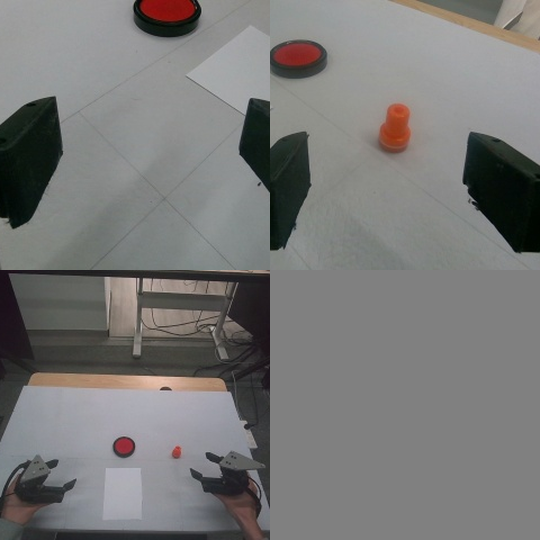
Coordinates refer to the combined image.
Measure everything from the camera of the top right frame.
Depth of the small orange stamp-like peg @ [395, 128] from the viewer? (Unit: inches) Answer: around 7.7 in
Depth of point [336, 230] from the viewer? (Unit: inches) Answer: around 6.2 in
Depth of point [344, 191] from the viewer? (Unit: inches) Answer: around 7.0 in
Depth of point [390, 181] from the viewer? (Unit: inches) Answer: around 7.5 in
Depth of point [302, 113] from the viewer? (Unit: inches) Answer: around 8.9 in
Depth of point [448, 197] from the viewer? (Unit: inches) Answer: around 7.5 in
